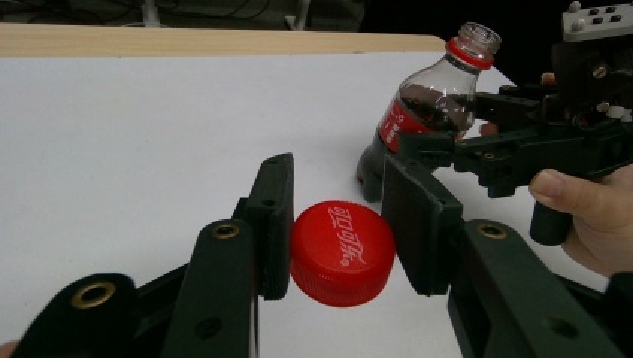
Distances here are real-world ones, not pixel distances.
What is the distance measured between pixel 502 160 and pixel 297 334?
0.170m

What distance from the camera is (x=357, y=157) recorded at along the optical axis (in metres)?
0.338

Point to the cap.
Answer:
[342,251]

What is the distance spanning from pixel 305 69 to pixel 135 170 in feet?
0.804

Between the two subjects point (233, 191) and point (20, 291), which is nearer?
point (20, 291)

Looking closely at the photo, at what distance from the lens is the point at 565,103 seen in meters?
0.200

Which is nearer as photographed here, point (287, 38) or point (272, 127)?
point (272, 127)

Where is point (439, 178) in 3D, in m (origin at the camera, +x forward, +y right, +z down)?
(0.350, 0.133, -0.001)

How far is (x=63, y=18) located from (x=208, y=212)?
63.34 inches

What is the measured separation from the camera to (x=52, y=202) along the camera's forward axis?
22.4 cm

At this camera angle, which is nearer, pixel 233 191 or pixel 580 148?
pixel 580 148

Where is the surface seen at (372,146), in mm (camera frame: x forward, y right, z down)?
(276, 47, -28)

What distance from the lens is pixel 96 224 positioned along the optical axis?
22.2 centimetres

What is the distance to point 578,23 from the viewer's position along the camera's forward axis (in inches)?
7.34

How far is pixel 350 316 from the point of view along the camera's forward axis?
0.756 feet

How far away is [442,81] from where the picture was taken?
0.232m

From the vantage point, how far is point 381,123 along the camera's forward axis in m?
0.266

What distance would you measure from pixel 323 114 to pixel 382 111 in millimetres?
85
